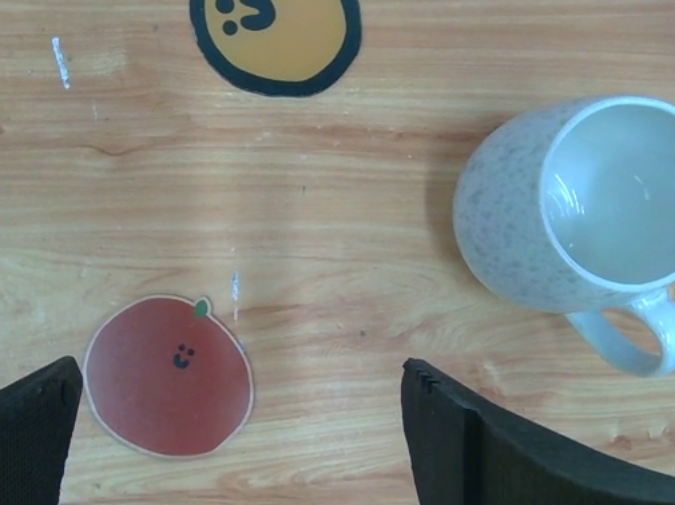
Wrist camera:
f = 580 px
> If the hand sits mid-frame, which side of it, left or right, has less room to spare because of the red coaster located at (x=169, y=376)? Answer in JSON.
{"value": "left"}
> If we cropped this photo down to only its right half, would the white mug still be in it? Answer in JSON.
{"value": "yes"}
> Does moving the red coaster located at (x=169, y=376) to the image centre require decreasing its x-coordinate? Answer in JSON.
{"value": "no"}
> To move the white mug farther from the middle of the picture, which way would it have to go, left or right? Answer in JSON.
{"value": "right"}
